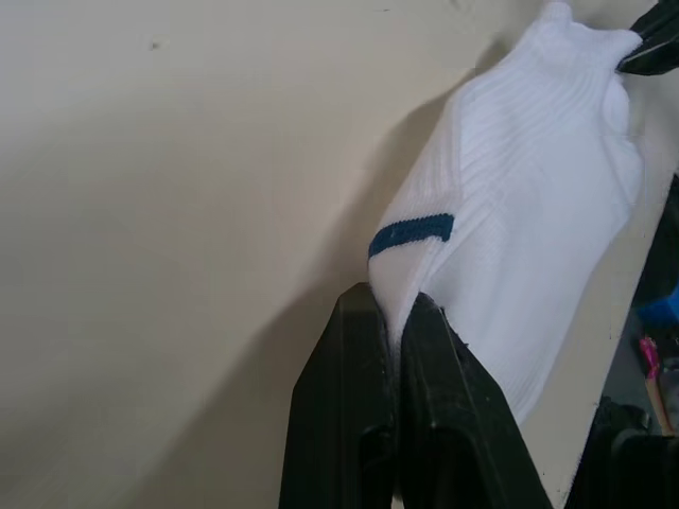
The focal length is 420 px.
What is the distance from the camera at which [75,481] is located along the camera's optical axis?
6.6cm

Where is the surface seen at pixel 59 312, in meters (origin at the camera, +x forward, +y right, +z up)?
(0.071, -0.047, -0.010)

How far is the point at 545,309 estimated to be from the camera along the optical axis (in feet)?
0.427

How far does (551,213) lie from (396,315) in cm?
9.1

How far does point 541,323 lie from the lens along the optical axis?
0.420ft

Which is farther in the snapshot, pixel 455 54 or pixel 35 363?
pixel 455 54

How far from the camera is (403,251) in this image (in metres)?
0.089

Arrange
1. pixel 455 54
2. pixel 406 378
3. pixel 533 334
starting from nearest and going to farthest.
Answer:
pixel 406 378 → pixel 533 334 → pixel 455 54

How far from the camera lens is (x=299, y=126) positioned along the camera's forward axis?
0.358ft

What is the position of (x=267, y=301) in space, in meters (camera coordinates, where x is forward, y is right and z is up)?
(0.090, -0.015, -0.010)

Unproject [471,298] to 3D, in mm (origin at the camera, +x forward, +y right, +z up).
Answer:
(108, 34, -11)

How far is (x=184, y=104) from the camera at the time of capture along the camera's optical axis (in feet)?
0.310

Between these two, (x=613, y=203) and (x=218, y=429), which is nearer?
(x=218, y=429)

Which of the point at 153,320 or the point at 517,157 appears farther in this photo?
the point at 517,157

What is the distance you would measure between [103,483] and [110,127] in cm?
6.5

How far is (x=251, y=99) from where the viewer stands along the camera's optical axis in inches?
4.12

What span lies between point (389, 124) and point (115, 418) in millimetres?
101

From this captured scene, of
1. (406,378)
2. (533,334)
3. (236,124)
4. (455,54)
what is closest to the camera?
(406,378)

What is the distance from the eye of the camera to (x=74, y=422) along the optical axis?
6.8cm

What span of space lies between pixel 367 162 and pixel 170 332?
0.067m

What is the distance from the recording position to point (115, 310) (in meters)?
0.075

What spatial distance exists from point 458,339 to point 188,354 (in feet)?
0.162

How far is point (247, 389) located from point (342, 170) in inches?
2.33
